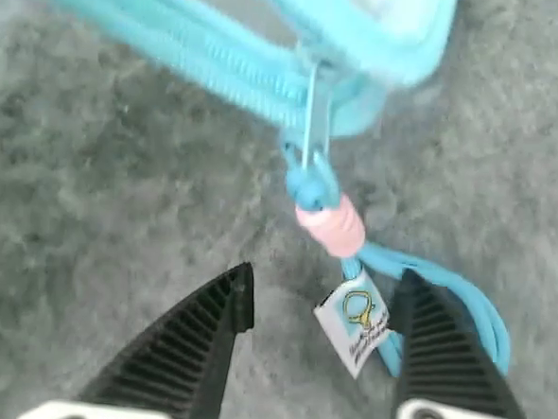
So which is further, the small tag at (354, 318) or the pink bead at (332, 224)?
small tag

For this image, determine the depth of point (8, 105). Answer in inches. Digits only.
6.1

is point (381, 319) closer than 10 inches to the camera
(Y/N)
Y

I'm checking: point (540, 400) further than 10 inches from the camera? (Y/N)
N

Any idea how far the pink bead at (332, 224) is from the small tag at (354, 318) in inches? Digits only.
1.7

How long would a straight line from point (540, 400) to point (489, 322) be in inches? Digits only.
1.8

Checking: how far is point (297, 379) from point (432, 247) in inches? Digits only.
2.9

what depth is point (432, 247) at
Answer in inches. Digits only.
6.7

